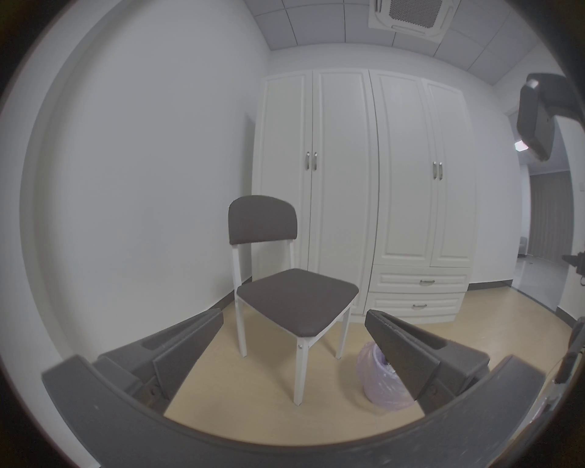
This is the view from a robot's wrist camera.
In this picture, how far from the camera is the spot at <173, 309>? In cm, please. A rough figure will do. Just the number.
66
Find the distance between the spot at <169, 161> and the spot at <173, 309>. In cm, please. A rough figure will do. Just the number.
75
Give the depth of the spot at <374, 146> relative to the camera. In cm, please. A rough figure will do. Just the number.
79
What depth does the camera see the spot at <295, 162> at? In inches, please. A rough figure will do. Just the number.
36
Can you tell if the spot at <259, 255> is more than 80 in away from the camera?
No
